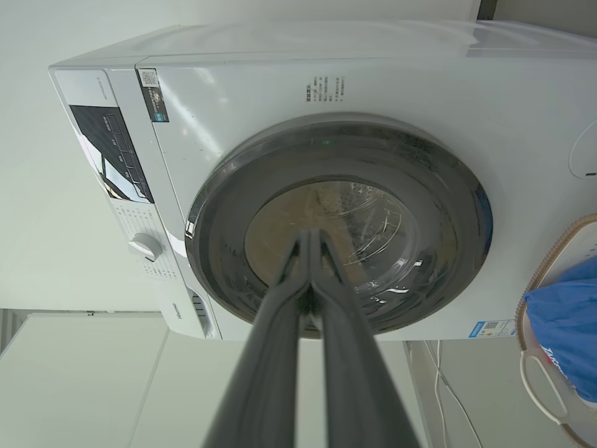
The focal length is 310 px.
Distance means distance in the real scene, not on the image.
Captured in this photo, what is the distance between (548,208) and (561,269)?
97 mm

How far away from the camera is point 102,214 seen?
122.1 centimetres

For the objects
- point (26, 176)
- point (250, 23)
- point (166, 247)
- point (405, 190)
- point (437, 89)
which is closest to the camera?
point (437, 89)

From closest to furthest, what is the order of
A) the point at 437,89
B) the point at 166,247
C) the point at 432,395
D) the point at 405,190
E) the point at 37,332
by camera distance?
1. the point at 437,89
2. the point at 405,190
3. the point at 166,247
4. the point at 432,395
5. the point at 37,332

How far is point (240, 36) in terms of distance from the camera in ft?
1.711

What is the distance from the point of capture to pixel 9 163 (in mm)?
1092

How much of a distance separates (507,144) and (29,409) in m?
1.888

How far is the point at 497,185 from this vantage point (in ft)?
1.478

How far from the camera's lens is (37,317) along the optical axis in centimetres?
165.6

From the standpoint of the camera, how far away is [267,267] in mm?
580

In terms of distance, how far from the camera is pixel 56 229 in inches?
50.50

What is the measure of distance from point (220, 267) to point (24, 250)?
1.369 metres

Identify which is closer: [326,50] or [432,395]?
[326,50]

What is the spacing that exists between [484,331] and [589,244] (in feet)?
1.135

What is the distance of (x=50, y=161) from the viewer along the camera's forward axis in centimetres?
108.4

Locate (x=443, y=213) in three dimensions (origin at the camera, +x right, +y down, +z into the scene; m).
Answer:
(0.208, -0.016, 0.437)

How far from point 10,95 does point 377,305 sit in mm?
1247

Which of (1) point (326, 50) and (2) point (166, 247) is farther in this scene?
(2) point (166, 247)

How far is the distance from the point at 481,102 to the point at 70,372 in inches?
72.29

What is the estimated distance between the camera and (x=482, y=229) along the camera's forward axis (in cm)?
44.3

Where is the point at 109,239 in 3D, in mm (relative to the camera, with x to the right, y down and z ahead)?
(-804, 66, 1314)

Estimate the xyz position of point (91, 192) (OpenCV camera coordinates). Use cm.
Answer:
(-78.3, -11.9, 116.5)

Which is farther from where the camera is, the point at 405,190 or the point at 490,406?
the point at 490,406
